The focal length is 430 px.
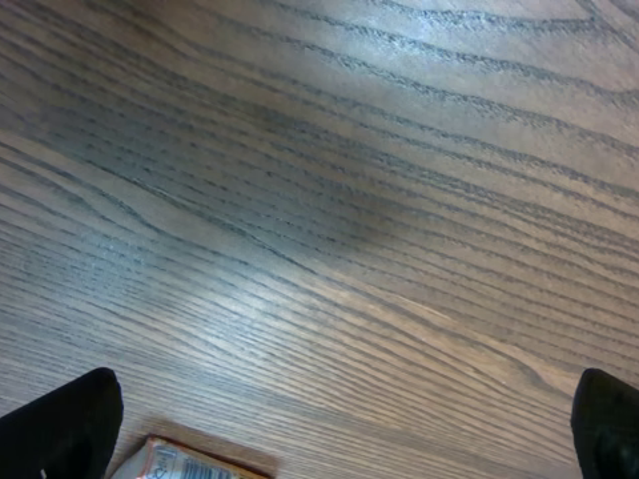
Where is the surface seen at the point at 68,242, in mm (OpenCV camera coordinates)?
(-90, 1, 159)

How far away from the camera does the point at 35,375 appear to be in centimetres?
18.7

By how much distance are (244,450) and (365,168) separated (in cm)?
16.0

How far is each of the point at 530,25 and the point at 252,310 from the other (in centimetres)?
14.3

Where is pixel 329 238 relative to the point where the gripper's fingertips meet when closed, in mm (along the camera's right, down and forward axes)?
(1, -34, 70)

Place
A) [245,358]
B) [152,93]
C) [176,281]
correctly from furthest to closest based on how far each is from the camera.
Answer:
[245,358], [176,281], [152,93]

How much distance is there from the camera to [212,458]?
221 millimetres

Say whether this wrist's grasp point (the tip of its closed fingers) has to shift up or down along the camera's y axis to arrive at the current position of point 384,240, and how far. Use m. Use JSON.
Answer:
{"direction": "up", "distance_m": 0.034}

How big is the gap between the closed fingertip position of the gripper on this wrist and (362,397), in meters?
0.124

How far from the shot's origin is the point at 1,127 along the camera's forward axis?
5.44 inches

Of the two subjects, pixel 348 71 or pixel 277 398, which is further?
pixel 277 398

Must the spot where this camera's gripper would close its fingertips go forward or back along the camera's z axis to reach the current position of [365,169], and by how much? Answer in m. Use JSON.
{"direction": "forward", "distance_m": 0.058}

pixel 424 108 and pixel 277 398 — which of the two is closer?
pixel 424 108

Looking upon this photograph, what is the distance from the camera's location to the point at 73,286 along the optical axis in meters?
0.168

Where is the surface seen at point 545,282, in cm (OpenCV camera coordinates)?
(9.9, 1.9, 18.4)

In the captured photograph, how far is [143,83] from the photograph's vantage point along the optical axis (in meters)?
0.135

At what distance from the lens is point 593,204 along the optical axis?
16.7cm

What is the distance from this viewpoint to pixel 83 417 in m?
0.085

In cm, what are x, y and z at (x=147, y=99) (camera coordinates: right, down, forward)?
(-5.4, -4.4, 13.7)

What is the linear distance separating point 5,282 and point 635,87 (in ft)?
0.783

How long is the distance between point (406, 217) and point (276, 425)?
12.5 centimetres

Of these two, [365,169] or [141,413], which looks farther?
[141,413]

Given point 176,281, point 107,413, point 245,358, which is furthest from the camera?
point 245,358

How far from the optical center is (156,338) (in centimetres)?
18.2

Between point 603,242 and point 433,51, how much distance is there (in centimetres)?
11.2

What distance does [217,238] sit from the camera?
16.2 centimetres

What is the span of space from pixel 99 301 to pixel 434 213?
0.134 m
